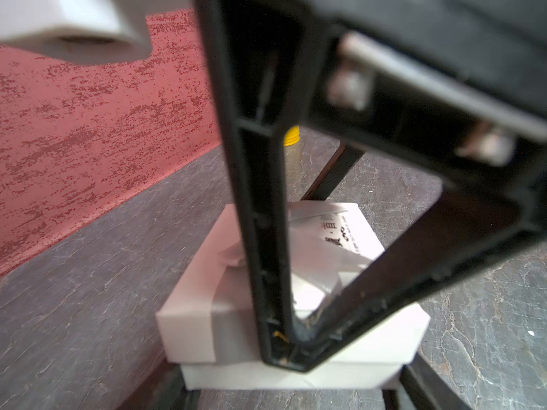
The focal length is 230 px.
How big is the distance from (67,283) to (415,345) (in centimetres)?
42.6

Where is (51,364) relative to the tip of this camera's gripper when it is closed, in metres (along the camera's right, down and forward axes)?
(-0.234, 0.104, 0.161)

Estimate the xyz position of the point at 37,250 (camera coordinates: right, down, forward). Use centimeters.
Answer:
(-39.6, 7.3, 42.3)

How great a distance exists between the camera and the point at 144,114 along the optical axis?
0.51 metres

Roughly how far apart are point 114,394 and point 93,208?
1.672 feet

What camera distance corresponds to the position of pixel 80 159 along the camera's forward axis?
43.9cm

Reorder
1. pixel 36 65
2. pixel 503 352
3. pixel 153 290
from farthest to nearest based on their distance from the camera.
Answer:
pixel 36 65, pixel 153 290, pixel 503 352

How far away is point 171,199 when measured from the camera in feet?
1.55

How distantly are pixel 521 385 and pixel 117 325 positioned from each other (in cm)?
39.9

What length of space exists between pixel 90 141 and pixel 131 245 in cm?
20.8

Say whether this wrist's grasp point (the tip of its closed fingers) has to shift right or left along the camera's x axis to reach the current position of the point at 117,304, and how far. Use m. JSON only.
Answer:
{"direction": "left", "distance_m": 0.198}

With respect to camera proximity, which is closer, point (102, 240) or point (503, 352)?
point (503, 352)

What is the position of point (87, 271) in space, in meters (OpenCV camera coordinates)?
(-0.262, 0.089, 0.351)

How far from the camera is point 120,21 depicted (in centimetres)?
7.2

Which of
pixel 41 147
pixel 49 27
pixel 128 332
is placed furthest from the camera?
pixel 41 147

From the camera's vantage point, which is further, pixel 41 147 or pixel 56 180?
pixel 56 180

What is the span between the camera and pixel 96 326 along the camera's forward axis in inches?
11.11

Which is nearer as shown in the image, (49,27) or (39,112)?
(49,27)

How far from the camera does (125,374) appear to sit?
0.07m

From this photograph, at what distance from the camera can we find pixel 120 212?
1.505 feet

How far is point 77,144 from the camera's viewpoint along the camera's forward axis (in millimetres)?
430

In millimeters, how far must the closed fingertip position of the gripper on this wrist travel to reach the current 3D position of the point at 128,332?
256

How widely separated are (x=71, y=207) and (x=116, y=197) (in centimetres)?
7.3

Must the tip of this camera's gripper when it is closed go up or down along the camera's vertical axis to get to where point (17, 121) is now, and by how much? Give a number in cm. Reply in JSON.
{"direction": "up", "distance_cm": 16.4}

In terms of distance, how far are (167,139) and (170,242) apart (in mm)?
288

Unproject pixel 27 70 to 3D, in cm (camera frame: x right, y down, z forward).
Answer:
(-35.3, -18.3, 36.1)

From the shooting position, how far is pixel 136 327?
27.4 centimetres
